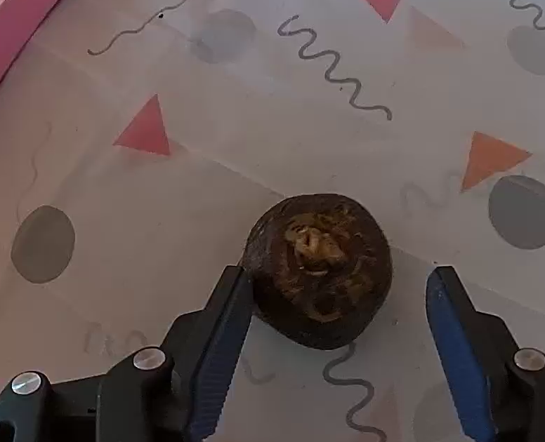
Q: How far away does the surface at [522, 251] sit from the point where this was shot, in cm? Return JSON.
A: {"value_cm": 13.8}
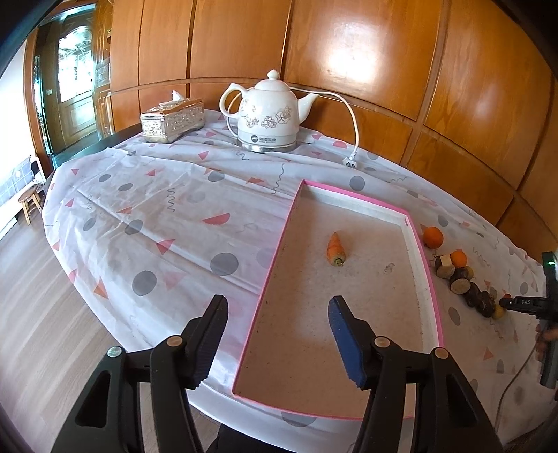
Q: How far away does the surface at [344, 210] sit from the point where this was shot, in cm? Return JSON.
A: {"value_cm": 32.8}
